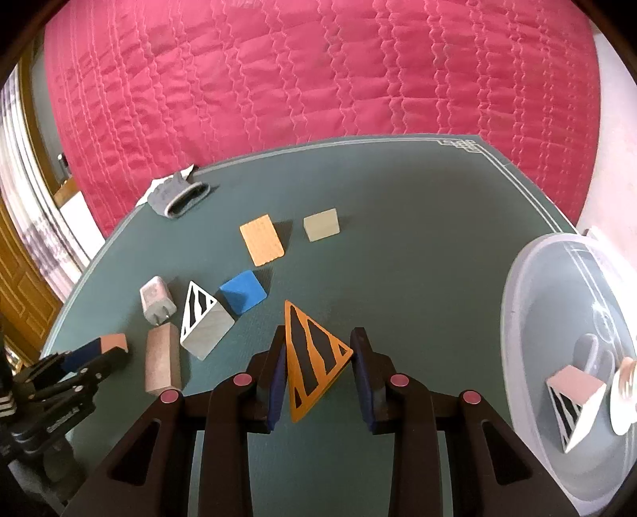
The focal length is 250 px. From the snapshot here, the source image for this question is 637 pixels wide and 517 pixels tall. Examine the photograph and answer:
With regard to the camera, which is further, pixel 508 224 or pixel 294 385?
pixel 508 224

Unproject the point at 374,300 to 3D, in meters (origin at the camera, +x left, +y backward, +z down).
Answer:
(-0.040, -0.172, 0.023)

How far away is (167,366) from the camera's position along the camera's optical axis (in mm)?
145

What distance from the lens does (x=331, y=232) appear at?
8.95 inches

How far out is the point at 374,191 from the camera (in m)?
0.273

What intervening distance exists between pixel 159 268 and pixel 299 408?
0.256 m

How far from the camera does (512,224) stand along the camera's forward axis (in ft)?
0.648

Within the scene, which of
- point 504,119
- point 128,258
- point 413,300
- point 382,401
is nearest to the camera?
point 382,401

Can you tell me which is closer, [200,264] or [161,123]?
[200,264]

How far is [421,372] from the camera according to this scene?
5.08 inches

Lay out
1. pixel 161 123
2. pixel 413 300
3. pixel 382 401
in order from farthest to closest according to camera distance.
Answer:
pixel 161 123 → pixel 413 300 → pixel 382 401

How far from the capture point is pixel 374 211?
24.6 cm

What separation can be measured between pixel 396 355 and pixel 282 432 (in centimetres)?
8.3

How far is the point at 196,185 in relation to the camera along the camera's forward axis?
13.15 inches

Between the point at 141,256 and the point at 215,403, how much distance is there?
1.034 feet

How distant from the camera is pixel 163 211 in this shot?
333 mm

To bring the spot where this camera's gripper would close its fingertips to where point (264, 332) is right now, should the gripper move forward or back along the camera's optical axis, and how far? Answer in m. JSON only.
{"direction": "forward", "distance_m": 0.041}

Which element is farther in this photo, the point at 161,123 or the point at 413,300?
the point at 161,123

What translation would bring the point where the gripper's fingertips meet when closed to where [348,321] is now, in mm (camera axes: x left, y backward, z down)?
(-19, -35, -1)

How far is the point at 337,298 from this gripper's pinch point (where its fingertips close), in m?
0.055

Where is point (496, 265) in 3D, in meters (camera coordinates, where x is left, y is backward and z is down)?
(-0.150, -0.169, -0.003)

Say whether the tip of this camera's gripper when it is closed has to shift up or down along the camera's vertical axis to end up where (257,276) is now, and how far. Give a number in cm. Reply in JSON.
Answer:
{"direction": "up", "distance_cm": 3.0}

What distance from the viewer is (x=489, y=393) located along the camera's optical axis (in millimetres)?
107

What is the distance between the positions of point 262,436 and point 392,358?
0.304 ft

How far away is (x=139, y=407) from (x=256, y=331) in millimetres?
125

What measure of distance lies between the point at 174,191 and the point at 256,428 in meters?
0.436

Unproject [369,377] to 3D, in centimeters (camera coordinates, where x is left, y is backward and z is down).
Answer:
(-1.8, -8.1, 3.9)
